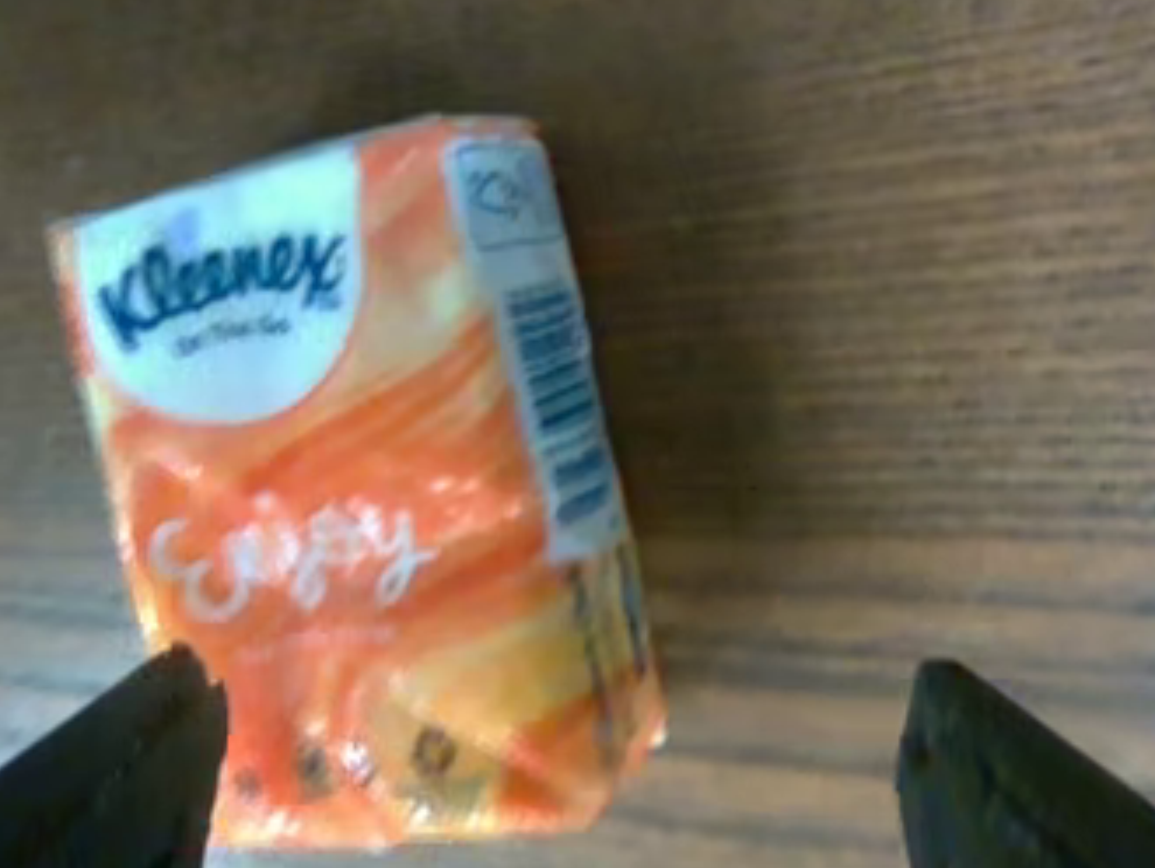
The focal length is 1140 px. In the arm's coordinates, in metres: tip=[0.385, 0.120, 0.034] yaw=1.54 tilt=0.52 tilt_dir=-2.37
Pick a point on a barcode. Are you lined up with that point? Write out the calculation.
Barcode: at (558, 386)
Going straight down, the gripper lands at: (653, 610)
Offset right in the image ≈ -0.009 m
Offset up in the image ≈ 0.025 m
Image right, in the arm's axes = (cos(yaw), sin(yaw)) = (cos(1.54), sin(1.54)) = (0.031, 1.000)
Image up, in the arm's axes = (-sin(yaw), cos(yaw)) = (-1.000, 0.031)
Move = offset right × image right + offset up × image up = -0.009 × (0.031, 1.000) + 0.025 × (-1.000, 0.031) = (-0.025, -0.008) m
Target = tip + move = (0.385, 0.120) + (-0.025, -0.008) = (0.360, 0.112) m
Length of the move = √((-0.025)² + (-0.008)²) = 0.026 m
Lined up (within 0.02 m)? 0.026 ≥ 0.02, so no
